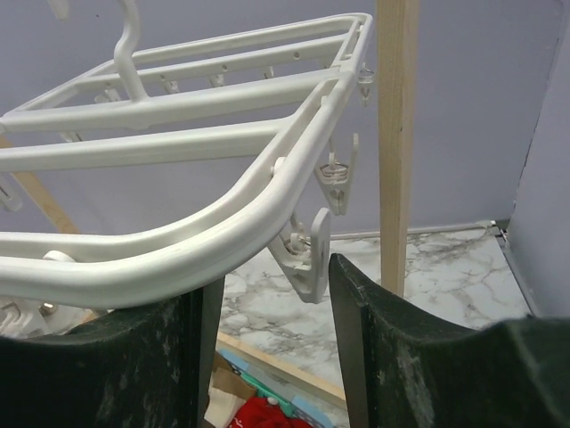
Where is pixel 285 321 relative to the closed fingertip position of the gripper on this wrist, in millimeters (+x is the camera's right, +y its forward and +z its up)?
(2, 481, -169)

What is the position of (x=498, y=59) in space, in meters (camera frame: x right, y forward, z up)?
(0.309, 0.506, 0.231)

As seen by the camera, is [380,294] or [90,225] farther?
[90,225]

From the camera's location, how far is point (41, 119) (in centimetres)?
27.8

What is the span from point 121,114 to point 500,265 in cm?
65.0

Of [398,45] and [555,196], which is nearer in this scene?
[398,45]

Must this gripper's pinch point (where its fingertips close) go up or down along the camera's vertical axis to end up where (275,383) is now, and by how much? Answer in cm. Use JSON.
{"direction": "down", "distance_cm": 20.5}

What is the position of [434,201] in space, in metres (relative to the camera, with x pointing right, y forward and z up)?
(0.292, 0.694, 0.031)

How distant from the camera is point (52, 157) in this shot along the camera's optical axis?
215mm

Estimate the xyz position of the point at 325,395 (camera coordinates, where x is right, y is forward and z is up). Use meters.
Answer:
(0.053, 0.490, -0.253)

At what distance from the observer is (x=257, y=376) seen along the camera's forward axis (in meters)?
0.48

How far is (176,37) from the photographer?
0.51 m

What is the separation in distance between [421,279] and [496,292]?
0.12 m

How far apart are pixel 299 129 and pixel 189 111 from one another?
139mm

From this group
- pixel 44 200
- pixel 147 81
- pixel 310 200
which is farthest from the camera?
pixel 310 200

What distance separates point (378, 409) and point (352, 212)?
2.202 feet

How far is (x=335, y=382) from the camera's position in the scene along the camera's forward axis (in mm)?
533

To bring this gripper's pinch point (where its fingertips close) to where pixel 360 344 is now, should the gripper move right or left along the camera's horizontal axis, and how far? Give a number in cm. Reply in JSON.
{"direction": "right", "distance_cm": 2.3}

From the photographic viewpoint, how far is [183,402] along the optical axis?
92 millimetres

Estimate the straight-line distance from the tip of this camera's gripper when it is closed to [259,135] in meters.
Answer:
0.07

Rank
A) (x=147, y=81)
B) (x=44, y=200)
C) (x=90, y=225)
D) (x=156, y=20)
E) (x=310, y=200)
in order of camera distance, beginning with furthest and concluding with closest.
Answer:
(x=90, y=225) > (x=310, y=200) > (x=44, y=200) > (x=156, y=20) > (x=147, y=81)

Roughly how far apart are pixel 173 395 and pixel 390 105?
14.4 cm

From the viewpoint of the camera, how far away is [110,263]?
0.09 m

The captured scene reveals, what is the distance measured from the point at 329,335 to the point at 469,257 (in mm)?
305

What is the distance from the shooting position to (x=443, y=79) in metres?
0.53

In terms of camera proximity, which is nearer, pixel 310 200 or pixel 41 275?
pixel 41 275

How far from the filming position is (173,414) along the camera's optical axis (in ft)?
0.28
